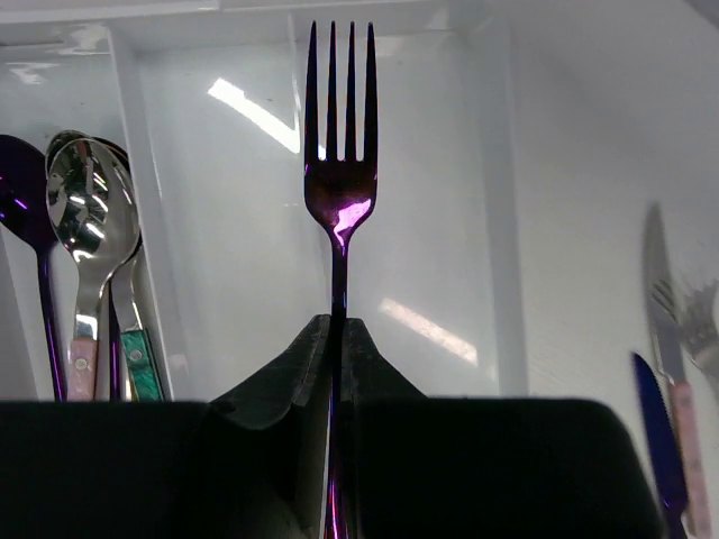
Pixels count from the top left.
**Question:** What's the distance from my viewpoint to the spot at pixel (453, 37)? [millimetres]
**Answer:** 241 millimetres.

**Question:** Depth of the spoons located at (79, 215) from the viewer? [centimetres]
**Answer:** 19.9 centimetres.

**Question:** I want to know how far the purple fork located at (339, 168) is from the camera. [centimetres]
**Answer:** 14.2 centimetres.

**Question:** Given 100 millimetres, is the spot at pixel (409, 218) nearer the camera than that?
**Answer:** No.

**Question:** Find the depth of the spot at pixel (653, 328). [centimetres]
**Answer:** 28.1 centimetres.

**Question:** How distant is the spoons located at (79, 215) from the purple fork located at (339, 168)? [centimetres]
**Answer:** 13.4 centimetres.

